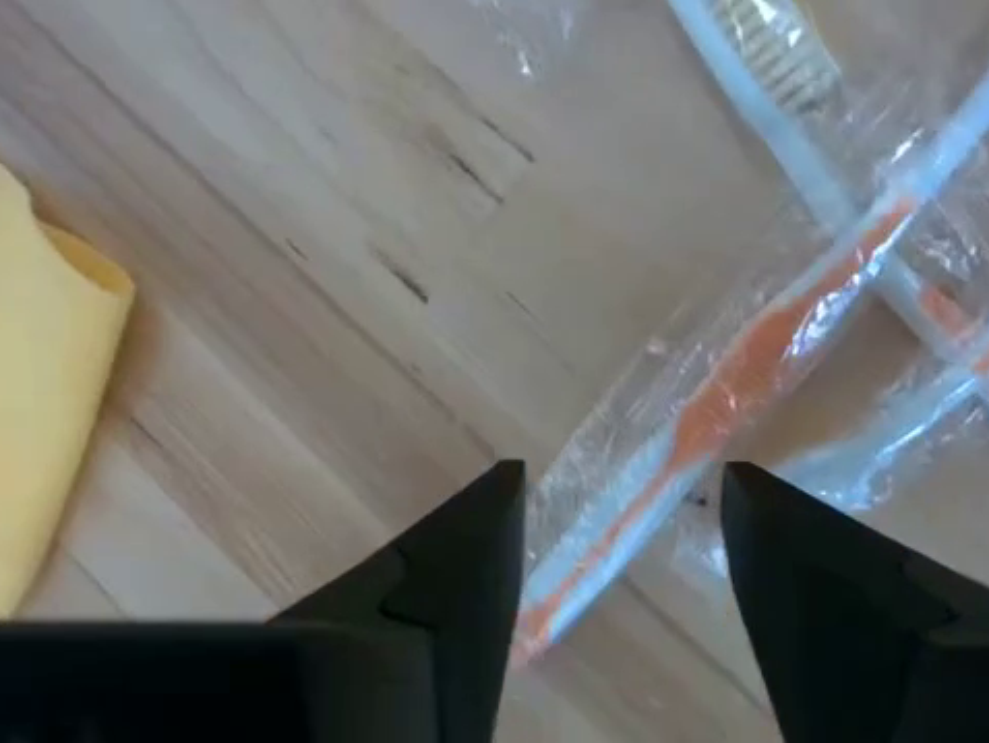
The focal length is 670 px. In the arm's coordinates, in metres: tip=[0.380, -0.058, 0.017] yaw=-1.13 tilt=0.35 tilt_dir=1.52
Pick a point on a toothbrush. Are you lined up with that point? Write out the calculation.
Toothbrush: pixel (770, 359)
Going straight down, the gripper lands at: (652, 443)
Error right in the image: about 0.021 m
Error up in the image: about 0.018 m
Image right, in the arm's axes = (cos(yaw), sin(yaw)) = (cos(-1.13), sin(-1.13)) = (0.427, -0.904)
Image up, in the arm's axes = (-sin(yaw), cos(yaw)) = (0.904, 0.427)
Move = error right * image right + error up * image up = 0.021 * (0.427, -0.904) + 0.018 * (0.904, 0.427) = (0.025, -0.011) m
Goal = tip + move = (0.380, -0.058) + (0.025, -0.011) = (0.405, -0.069) m
Distance to move = sqrt(0.025^2 + (-0.011)^2) = 0.027 m
Lined up (within 0.02 m)? 0.027 >= 0.02, so no
